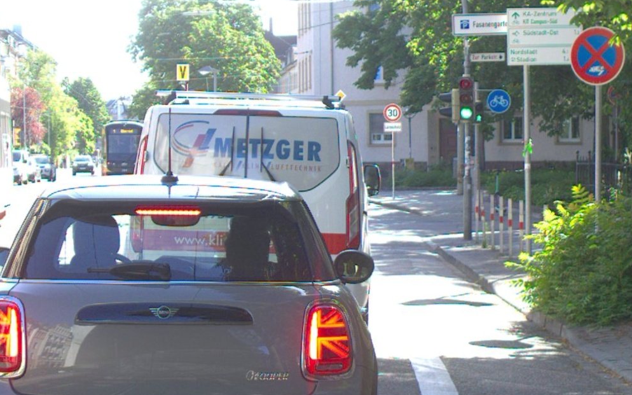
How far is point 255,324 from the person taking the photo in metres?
8.53

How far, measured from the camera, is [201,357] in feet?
27.4

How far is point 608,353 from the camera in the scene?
18651 millimetres

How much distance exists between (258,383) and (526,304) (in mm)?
16994

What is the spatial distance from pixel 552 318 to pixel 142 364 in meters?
14.3

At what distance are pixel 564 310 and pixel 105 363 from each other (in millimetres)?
13573

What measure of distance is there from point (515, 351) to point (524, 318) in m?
4.74

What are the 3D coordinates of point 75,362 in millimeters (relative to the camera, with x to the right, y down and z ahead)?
(-921, 628, 8313)

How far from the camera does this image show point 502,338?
19697 mm

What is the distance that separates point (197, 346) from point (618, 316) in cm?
1216

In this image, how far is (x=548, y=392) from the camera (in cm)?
1501

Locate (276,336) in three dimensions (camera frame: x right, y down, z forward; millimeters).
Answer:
(-150, 529, 8357)

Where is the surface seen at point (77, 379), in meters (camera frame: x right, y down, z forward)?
(-0.91, 0.69, 8.31)

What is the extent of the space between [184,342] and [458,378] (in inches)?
300

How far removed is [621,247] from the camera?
21.5 metres

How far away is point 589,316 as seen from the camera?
20219mm

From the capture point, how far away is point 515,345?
19.0m

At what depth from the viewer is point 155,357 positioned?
8.35 m
